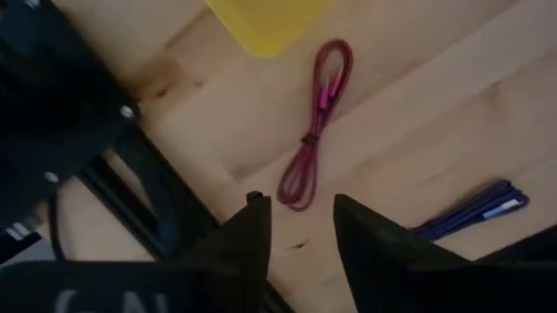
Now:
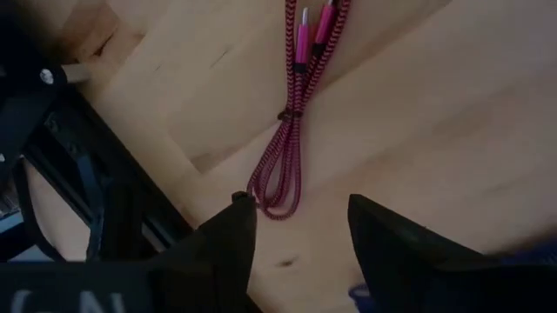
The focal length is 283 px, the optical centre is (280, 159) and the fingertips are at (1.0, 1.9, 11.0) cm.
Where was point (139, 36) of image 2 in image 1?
[199, 84]
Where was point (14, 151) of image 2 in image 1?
[70, 172]
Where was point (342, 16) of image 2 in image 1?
[346, 80]
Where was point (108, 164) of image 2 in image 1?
[165, 179]
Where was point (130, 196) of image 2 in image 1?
[185, 203]
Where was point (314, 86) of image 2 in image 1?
[327, 121]
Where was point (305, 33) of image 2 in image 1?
[327, 91]
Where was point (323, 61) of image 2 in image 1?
[333, 106]
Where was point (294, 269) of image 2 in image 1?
[305, 250]
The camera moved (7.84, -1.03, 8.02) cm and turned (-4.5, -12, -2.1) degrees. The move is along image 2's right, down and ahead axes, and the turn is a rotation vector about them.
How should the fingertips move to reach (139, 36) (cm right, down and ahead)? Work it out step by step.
Same point in image 1: (199, 84)
Lens distortion: small
With the camera's turn undone = (199, 84) rotated by (4.5, 12, 2.1) degrees = (262, 61)
Parallax in x = 262 - 139 = 123 px
Pixels from centre = 262 - 280 = -18 px
Depth = (focal length · move right - pixels from centre · move ahead) / parallax = (283 · 7.84 - (-18) · 8.02) / 123 = (2218.72 - (-144.36)) / 123 = 2363.08 / 123 = 19.2 cm
Right of the camera ≈ -9.7 cm
Down from the camera ≈ -8.5 cm
From the fingertips = (right, down, depth) - fingertips = (-9.7, -8.5, 19.2) - (1.0, 1.9, 11.0) = (-10.7, -10.4, 8.2) cm
Between the fingers? no
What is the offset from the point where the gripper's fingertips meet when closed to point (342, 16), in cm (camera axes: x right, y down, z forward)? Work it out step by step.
Same point in image 1: (346, 80)
Lens distortion: small
With the camera's turn undone = (346, 80) rotated by (4.5, 12, 2.1) degrees = (419, 52)
Parallax in x = 419 - 342 = 77 px
Pixels from centre = 419 - 280 = 139 px
Depth = (focal length · move right - pixels from centre · move ahead) / parallax = (283 · 7.84 - 139 · 8.02) / 77 = (2218.72 - 1114.78) / 77 = 1103.94 / 77 = 14.3 cm
Right of the camera = (x - centre x) · depth / focal length = (342 - 280) · 14.3 / 283 = 3.1 cm
Down from the camera = (y - centre y) · depth / focal length = (16 - 159) · 14.3 / 283 = -7.2 cm
From the fingertips = (right, down, depth) - fingertips = (3.1, -7.2, 14.3) - (1.0, 1.9, 11.0) = (2.1, -9.1, 3.3) cm
Between the fingers? no
